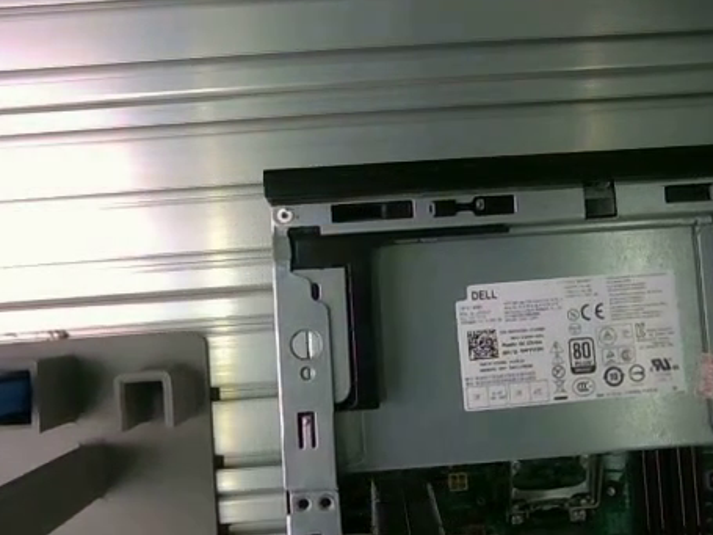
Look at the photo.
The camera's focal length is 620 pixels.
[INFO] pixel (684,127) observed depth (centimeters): 37.9
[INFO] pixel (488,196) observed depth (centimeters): 20.4
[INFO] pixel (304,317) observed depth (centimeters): 19.7
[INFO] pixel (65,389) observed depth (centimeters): 34.7
